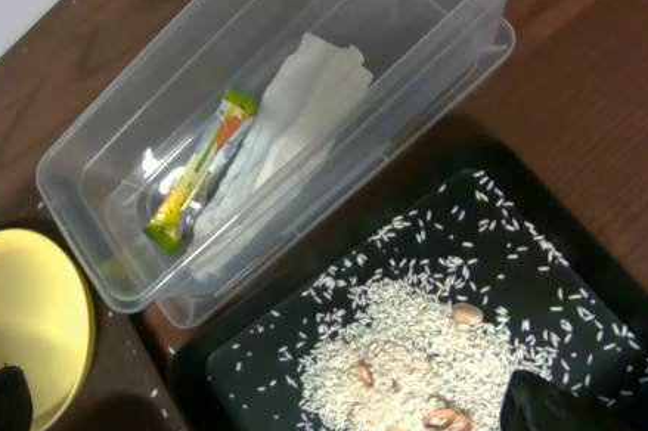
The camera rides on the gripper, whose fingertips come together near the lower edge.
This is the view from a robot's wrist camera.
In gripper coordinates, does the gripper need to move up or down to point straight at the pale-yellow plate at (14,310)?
down

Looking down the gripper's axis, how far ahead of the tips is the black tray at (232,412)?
around 19.7 centimetres

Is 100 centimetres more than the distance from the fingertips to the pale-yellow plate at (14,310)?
yes

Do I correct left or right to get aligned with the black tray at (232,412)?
left

